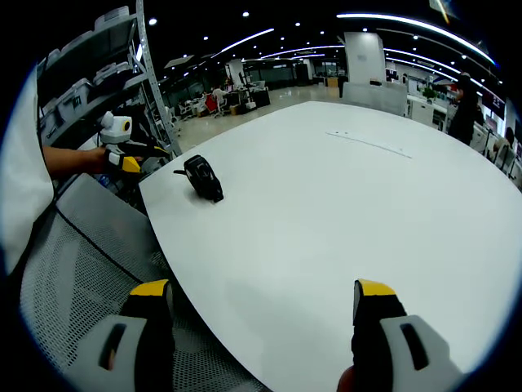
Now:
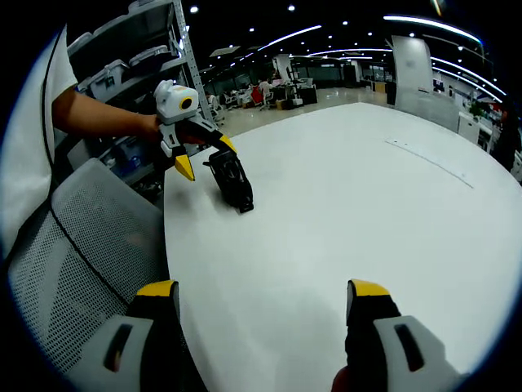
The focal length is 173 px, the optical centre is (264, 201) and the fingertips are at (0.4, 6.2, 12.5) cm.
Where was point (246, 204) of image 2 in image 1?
[218, 196]
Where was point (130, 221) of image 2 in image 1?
[124, 221]
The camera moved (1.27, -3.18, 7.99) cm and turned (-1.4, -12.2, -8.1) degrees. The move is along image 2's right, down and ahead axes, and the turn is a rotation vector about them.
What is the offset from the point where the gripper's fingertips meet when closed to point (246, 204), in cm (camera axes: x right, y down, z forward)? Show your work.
Match in image 1: (218, 196)
Lens distortion: small
Corrected for the turn = (218, 196) rotated by (1.4, 12.2, 8.1) degrees = (257, 188)
Parallax in y = 188 - 204 = -16 px
Pixels from centre = 188 - 201 = -13 px
Depth = (focal length * move down - pixels from centre * move ahead) / parallax = (173 * (-3.18) - (-13) * 7.99) / (-16) = (-550.14 - (-103.87)) / (-16) = -446.27 / (-16) = 27.9 cm
Right of the camera = (x - centre x) * depth / focal length = (246 - 264) * 27.9 / 173 = -2.9 cm
Down from the camera = (y - centre y) * depth / focal length = (204 - 201) * 27.9 / 173 = 0.5 cm
Offset = (right, down, depth) - fingertips = (-2.9, 0.5, 27.9) - (0.4, 6.2, 12.5) = (-3.3, -5.7, 15.4) cm
Is that point where the fingertips would close? no
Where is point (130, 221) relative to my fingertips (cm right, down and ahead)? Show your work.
Match in image 1: (124, 221)
Lens distortion: too large to triangulate
Depth by eye ~ 22.7 cm
Right of the camera ~ -22.6 cm
Down from the camera ~ 3.4 cm
Offset = (right, down, depth) - fingertips = (-22.6, 3.4, 22.7) - (0.4, 6.2, 12.5) = (-23.0, -2.8, 10.2) cm
Is that point where the fingertips would close? no
